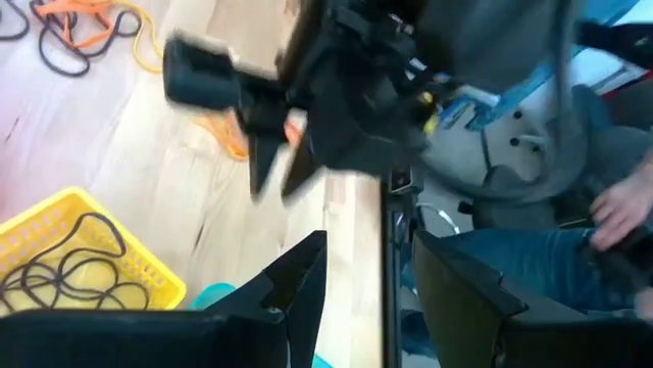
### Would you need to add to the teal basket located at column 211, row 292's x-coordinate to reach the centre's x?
Yes.

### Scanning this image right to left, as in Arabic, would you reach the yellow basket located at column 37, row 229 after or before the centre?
After.

